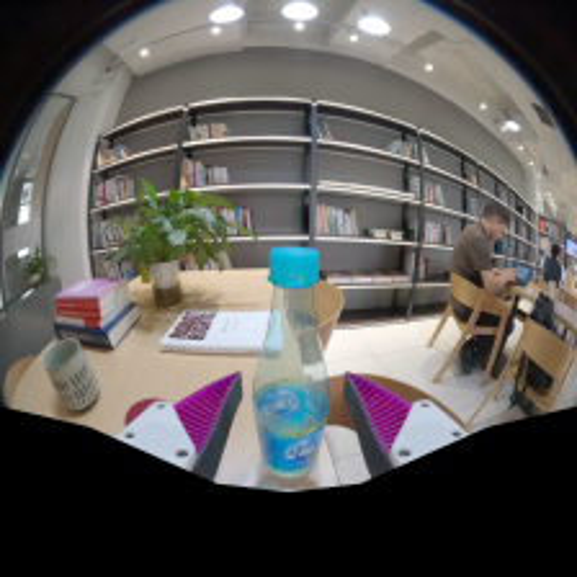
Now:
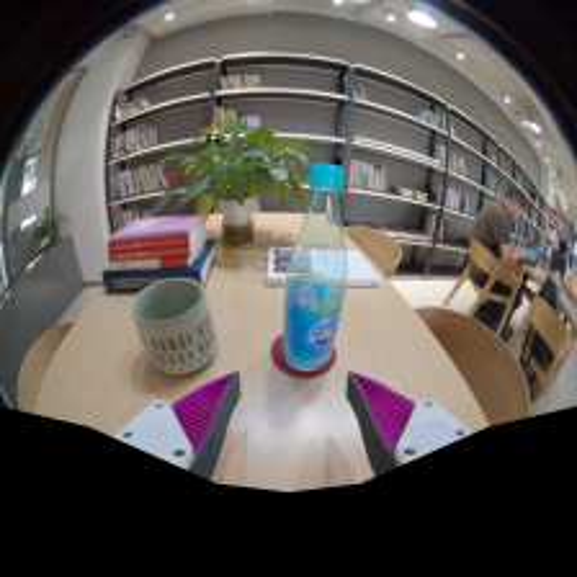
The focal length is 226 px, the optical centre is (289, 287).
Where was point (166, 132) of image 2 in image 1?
[142, 184]
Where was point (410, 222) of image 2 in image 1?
[388, 264]
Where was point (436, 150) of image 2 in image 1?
[410, 182]
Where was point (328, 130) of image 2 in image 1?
[295, 176]
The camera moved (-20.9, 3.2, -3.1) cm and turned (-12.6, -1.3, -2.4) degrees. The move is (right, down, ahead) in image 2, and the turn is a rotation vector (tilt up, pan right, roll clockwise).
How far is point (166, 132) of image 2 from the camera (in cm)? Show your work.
In image 1: (142, 184)
Lens distortion: too large to triangulate
Depth by eye ≈ 147.0 cm
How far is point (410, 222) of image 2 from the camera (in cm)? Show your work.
In image 1: (388, 264)
Lens distortion: too large to triangulate
Depth by eye ≈ 218.8 cm
